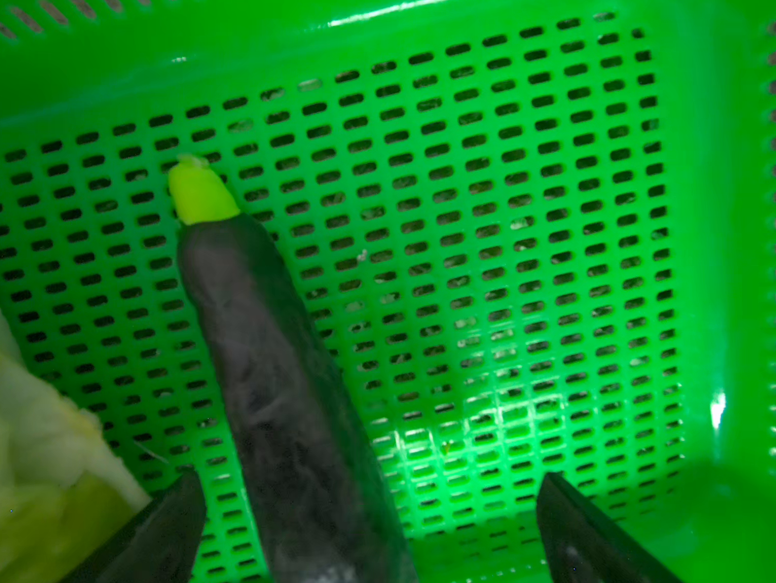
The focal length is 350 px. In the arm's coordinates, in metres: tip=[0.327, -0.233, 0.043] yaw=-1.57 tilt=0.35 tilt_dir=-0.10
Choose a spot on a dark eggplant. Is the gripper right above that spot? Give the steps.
Dark eggplant: at (271, 371)
Going straight down, the gripper lands at: (364, 494)
Gap right in the picture ≈ -0.024 m
Gap up in the picture ≈ 0.033 m
Picture right, in the arm's axes = (cos(yaw), sin(yaw)) = (cos(-1.57), sin(-1.57)) = (0.001, -1.000)
Picture up, in the arm's axes = (-sin(yaw), cos(yaw)) = (1.000, 0.001)
Move = gap right × picture right + gap up × picture up = -0.024 × (0.001, -1.000) + 0.033 × (1.000, 0.001) = (0.033, 0.024) m
Goal = tip + move = (0.327, -0.233) + (0.033, 0.024) = (0.360, -0.209) m
Distance to move = √(0.033² + 0.024²) = 0.041 m
Lined up (within 0.02 m)? 0.041 ≥ 0.02, so no
